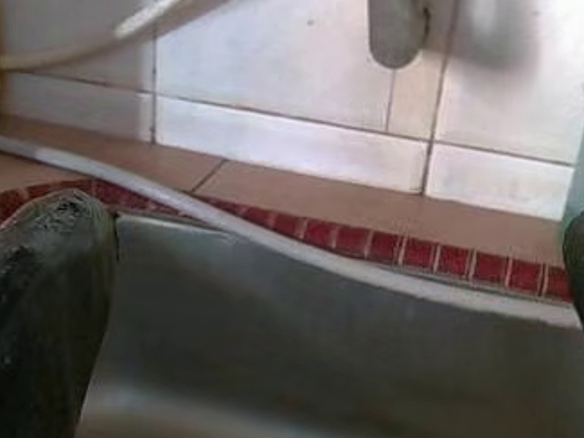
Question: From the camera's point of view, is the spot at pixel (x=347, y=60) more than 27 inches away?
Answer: nope

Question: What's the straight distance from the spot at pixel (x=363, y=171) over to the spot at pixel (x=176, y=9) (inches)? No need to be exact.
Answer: 6

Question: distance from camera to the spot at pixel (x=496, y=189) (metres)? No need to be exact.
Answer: 0.45

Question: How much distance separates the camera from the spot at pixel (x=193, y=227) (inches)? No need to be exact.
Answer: 16

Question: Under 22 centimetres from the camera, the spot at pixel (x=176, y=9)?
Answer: nope

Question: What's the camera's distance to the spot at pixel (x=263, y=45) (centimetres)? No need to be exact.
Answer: 45

